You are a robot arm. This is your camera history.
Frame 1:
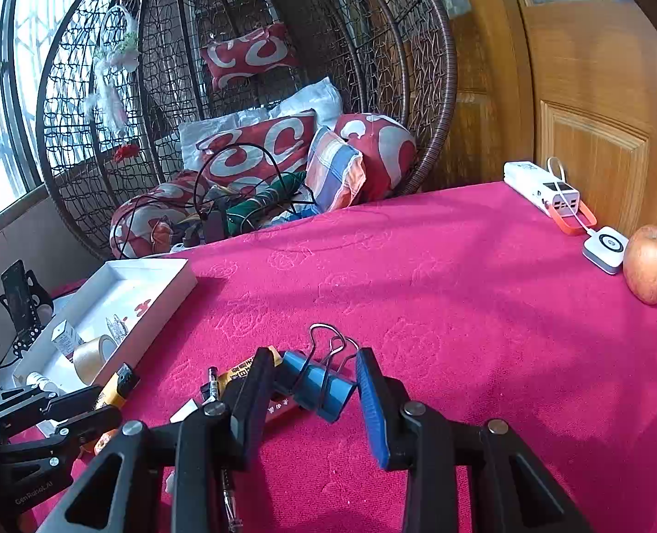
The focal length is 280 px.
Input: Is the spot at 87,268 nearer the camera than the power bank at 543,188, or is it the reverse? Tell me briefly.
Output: Closer: the power bank at 543,188
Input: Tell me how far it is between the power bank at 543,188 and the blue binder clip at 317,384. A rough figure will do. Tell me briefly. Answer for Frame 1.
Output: Straight line: 426 millimetres.
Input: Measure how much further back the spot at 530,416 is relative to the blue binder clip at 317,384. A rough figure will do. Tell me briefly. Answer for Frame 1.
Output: It's 29 millimetres farther away.
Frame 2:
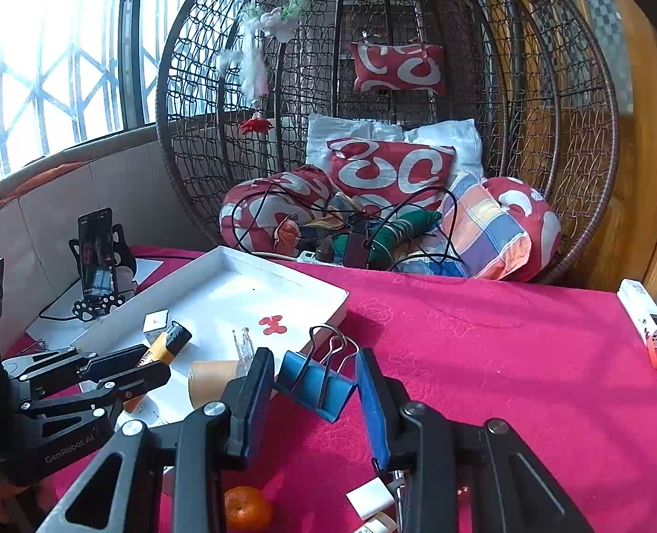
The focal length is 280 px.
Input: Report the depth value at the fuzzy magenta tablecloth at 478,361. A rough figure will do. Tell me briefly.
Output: 282 millimetres, roughly.
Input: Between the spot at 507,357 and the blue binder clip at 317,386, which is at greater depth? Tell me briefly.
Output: The spot at 507,357 is deeper.
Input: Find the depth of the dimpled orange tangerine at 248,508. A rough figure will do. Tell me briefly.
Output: 143 millimetres.
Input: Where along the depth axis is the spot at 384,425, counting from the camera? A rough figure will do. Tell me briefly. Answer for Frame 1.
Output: 70 millimetres from the camera.
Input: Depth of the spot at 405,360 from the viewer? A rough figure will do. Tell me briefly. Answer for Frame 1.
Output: 215 millimetres or so.
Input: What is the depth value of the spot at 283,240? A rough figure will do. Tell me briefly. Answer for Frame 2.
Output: I'd estimate 526 millimetres.
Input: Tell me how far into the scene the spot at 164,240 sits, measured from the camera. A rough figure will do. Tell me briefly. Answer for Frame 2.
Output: It's about 709 millimetres away.
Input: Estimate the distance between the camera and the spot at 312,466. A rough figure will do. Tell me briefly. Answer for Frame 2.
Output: It's roughly 199 millimetres from the lens.
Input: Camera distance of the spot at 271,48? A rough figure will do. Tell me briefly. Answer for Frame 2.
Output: It's roughly 685 millimetres from the lens.
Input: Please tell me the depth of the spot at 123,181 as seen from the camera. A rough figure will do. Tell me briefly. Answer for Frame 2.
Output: Somewhere near 545 millimetres.
